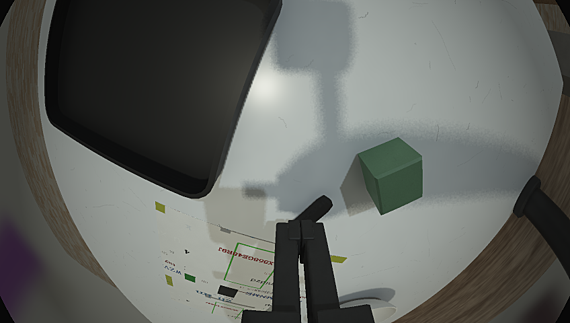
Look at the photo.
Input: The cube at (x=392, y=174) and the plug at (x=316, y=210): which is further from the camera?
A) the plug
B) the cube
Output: A
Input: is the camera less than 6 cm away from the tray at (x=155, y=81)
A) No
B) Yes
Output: A
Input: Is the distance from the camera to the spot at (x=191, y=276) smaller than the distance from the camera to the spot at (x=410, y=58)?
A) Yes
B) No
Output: B
